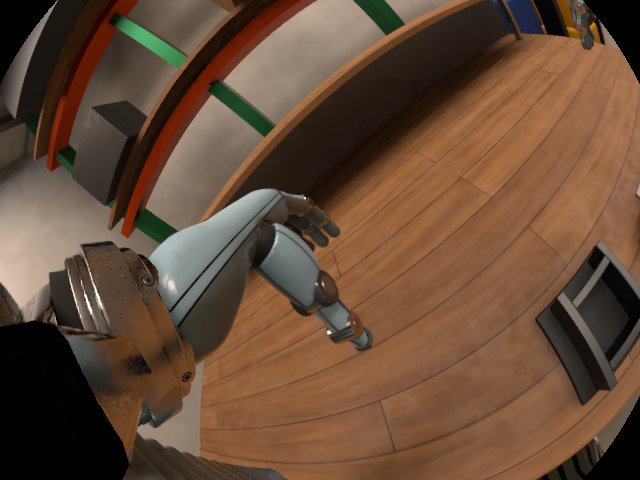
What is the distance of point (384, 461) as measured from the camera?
0.195 metres

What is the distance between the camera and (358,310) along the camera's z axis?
42.0 cm

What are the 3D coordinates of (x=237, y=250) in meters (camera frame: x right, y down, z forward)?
(-0.032, 0.004, 0.078)

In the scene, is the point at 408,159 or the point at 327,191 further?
the point at 327,191

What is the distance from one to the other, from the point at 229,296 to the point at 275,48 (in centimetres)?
244.5

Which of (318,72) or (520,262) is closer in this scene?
(520,262)

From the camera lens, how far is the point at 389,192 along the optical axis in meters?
0.549

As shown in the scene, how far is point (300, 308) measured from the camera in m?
0.123

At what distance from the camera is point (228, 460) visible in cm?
35.9

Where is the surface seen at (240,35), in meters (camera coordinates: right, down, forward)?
(-0.489, -1.258, 0.823)

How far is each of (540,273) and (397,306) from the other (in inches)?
10.27

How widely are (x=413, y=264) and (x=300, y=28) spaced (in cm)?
242.6

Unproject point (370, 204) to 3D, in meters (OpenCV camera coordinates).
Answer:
(0.141, -0.099, 0.581)

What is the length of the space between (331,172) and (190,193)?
7.139 feet

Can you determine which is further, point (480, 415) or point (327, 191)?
point (327, 191)

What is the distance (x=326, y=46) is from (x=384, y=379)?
2.551 metres

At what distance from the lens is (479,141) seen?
0.394 metres

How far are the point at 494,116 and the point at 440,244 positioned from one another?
433 mm

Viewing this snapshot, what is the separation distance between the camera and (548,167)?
22.9 cm

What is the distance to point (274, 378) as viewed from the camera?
46.3cm

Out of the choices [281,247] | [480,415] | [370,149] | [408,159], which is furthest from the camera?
[370,149]

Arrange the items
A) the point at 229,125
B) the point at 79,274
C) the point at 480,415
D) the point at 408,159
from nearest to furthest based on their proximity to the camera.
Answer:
1. the point at 79,274
2. the point at 480,415
3. the point at 408,159
4. the point at 229,125

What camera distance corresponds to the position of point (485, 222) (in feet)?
1.015
